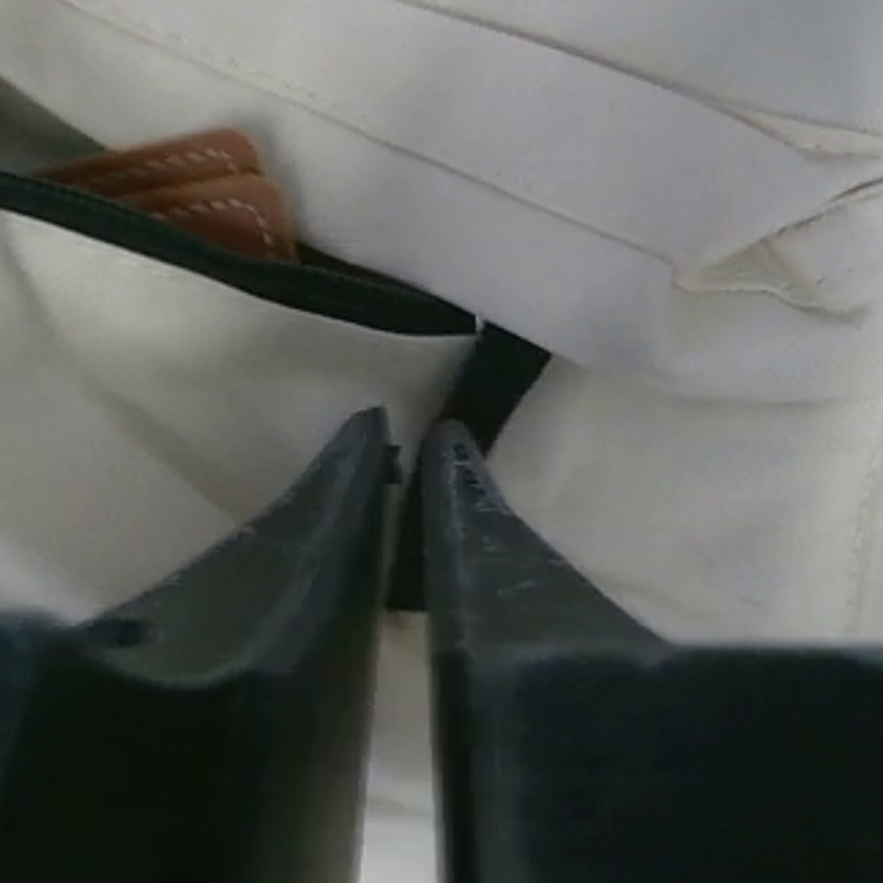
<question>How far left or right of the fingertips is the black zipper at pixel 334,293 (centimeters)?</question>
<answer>left by 1.1</answer>
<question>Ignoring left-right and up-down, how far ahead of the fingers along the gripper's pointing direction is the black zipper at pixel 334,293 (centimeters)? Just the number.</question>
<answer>1.8</answer>
